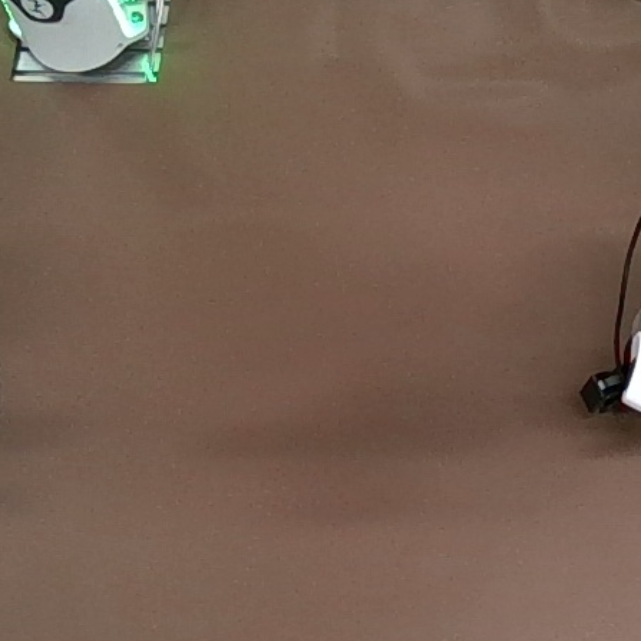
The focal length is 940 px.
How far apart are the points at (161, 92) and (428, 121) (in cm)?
36.3
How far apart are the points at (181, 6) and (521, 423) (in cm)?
75.9
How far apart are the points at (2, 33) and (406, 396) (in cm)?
75.4
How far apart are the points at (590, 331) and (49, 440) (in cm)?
65.4
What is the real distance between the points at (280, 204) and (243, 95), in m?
0.174
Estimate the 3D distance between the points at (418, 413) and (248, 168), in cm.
40.3
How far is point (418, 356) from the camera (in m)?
1.128
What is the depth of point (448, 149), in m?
1.212
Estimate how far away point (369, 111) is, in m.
1.232
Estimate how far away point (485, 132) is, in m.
1.218
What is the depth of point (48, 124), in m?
1.234
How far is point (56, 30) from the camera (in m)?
1.193
